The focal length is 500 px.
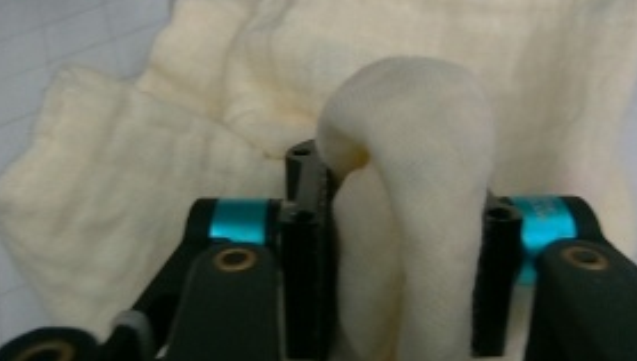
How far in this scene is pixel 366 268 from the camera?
0.273ft

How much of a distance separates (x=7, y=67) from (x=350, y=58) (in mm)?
132

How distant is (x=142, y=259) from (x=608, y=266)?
9.7 cm

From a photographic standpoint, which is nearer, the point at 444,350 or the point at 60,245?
the point at 444,350

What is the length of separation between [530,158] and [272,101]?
2.70 inches

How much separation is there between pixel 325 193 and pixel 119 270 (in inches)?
2.35

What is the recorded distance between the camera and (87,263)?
0.391 ft

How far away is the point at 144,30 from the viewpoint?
17.8cm

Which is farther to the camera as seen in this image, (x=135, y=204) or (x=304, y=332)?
(x=135, y=204)

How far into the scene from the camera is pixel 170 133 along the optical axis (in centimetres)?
12.6

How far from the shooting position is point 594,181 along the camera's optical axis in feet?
0.37

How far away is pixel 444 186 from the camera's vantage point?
76 millimetres

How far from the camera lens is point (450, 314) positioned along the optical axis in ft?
0.25

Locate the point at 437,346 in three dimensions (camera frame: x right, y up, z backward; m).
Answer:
(0.018, -0.025, -0.077)

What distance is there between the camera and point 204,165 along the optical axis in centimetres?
12.7

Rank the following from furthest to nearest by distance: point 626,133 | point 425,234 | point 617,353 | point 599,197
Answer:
point 626,133
point 599,197
point 425,234
point 617,353

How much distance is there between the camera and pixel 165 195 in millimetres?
123

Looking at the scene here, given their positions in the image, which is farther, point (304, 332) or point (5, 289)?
point (5, 289)

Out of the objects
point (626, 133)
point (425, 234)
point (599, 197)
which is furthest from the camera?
point (626, 133)

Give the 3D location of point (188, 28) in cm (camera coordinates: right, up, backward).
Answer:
(-4.0, 4.7, -15.0)

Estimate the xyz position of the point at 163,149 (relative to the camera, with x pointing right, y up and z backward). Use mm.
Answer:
(-39, 8, -124)

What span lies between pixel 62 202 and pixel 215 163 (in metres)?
0.04
